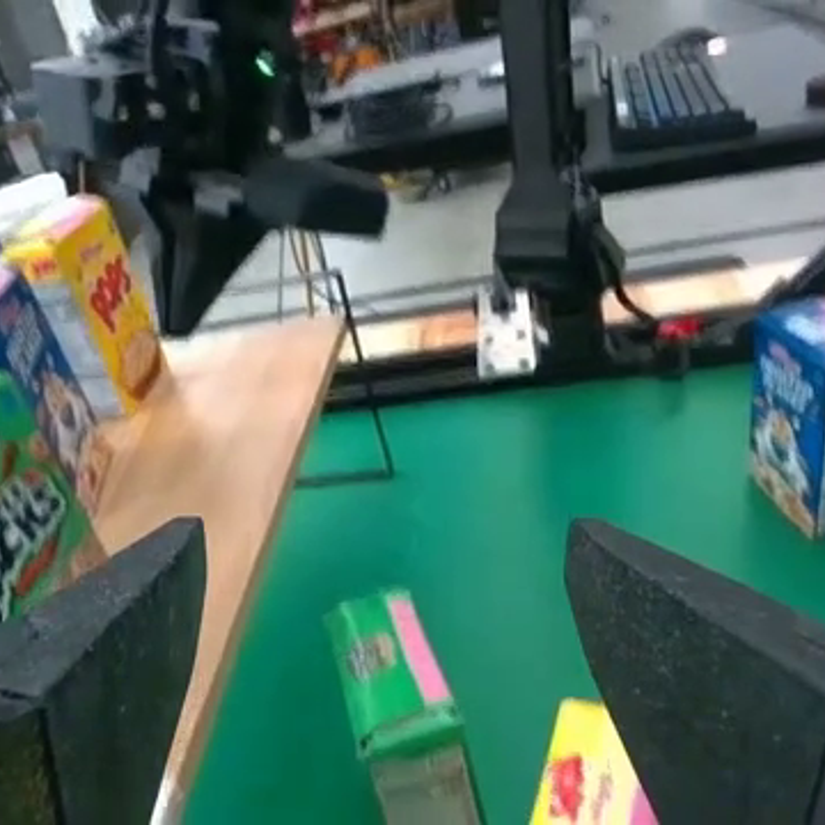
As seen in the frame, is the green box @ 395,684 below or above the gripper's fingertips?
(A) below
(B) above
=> (A)
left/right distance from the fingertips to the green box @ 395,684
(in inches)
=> right 0.7 in
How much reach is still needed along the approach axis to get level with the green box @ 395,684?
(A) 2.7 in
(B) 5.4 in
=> (B)
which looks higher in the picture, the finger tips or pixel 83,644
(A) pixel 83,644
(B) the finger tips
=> (B)
